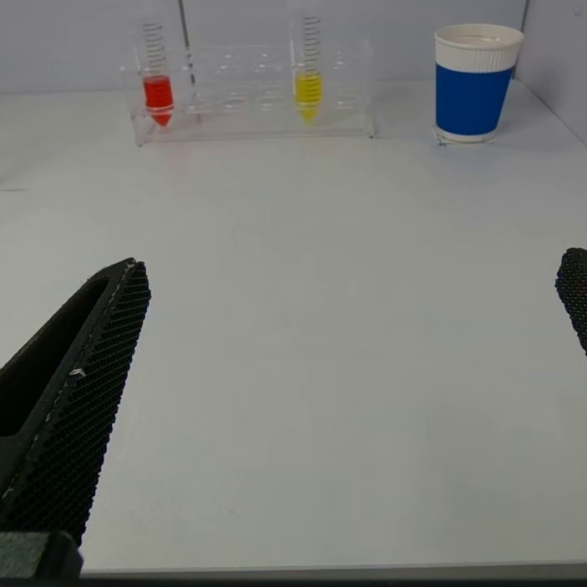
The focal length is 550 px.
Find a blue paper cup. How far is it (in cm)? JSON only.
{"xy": [491, 55], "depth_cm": 45.9}
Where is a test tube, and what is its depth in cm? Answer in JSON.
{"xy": [305, 22], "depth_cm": 56.2}
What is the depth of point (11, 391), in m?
0.086
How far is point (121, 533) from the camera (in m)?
0.225
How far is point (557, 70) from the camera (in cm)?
56.3
